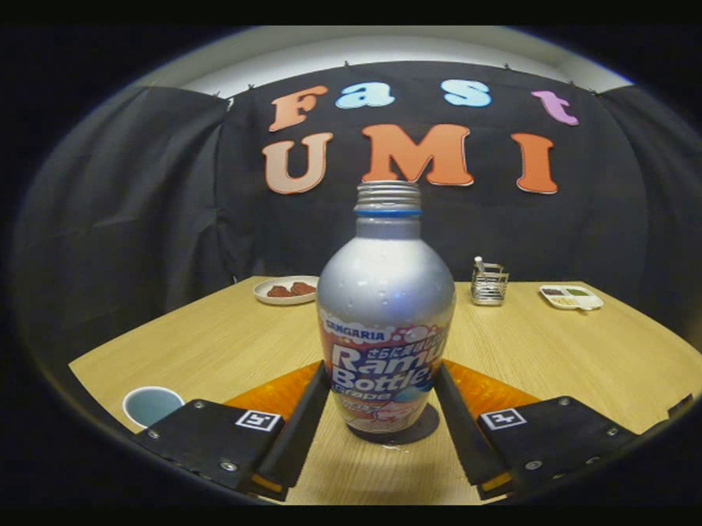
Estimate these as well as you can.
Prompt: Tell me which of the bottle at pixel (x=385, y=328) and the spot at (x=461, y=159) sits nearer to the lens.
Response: bottle at pixel (x=385, y=328)

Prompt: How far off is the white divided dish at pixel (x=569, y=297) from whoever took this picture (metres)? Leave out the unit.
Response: 0.434

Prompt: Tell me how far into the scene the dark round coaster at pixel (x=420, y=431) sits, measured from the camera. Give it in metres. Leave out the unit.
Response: 0.182

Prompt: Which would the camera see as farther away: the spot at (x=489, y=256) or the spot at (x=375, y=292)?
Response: spot at (x=489, y=256)

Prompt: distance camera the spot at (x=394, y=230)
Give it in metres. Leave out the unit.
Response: 0.103

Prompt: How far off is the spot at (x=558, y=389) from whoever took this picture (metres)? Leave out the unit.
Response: 0.190

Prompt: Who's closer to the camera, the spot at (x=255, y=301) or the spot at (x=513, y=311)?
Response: spot at (x=513, y=311)

